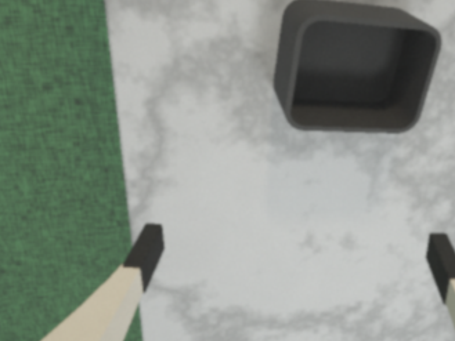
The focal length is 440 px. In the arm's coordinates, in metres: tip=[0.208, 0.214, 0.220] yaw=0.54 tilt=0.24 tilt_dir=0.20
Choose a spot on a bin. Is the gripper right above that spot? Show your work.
Bin: at (353, 66)
Where the gripper would land: (234, 43)
Gap right in the picture ≈ 0.097 m
Gap up in the picture ≈ -0.024 m
Picture right, in the arm's axes = (cos(yaw), sin(yaw)) = (cos(0.54), sin(0.54)) = (0.858, 0.514)
Picture up, in the arm's axes = (-sin(yaw), cos(yaw)) = (-0.514, 0.858)
Move = gap right × picture right + gap up × picture up = 0.097 × (0.858, 0.514) + (-0.024) × (-0.514, 0.858) = (0.096, 0.029) m
Goal = tip + move = (0.208, 0.214) + (0.096, 0.029) = (0.304, 0.243) m
Length of the move = √(0.096² + 0.029²) = 0.100 m
Lined up (within 0.02 m)? 0.100 ≥ 0.02, so no
